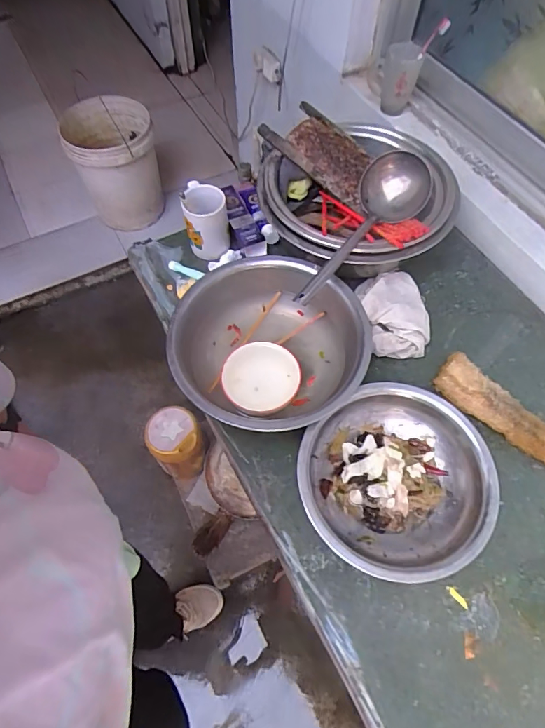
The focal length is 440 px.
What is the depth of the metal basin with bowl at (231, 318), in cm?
73.4
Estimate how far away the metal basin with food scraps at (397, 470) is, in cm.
64.0
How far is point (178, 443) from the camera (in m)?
1.02
